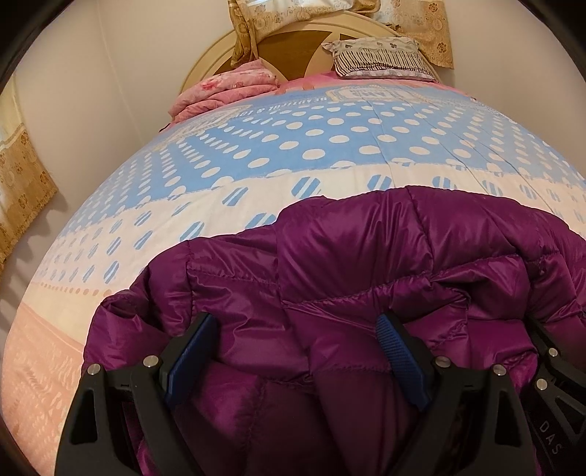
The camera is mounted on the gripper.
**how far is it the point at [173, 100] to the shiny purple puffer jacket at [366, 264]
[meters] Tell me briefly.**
My estimate is 1.872 m.

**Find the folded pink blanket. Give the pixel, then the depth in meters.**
[223, 88], 0.824 m

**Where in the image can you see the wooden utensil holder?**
No wooden utensil holder in view, so I can't say.

